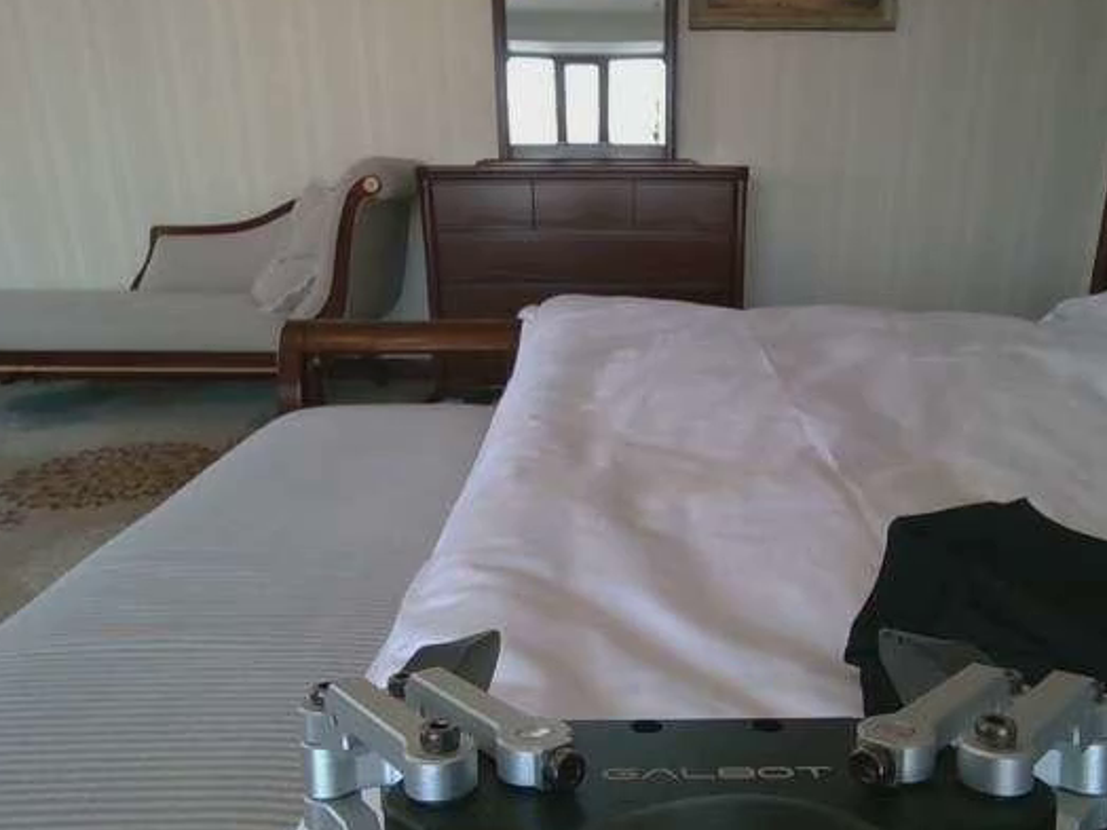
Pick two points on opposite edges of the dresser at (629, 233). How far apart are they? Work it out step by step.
Real size ≈ 110.0 cm
Edges: (426, 243), (742, 228)
Size in pixels = sqrt((742 - 426)^2 + (243 - 228)^2) = 316 px
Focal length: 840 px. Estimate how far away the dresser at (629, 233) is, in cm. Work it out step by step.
Distance = focal length * real size / size in pixels = 840 * 110.0 / 316 = 292.4 cm
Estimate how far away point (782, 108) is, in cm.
323.2
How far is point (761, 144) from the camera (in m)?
3.273
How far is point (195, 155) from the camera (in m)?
3.201
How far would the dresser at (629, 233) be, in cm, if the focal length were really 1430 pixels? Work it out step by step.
Distance = focal length * real size / size in pixels = 1430 * 110.0 / 316 = 497.8 cm
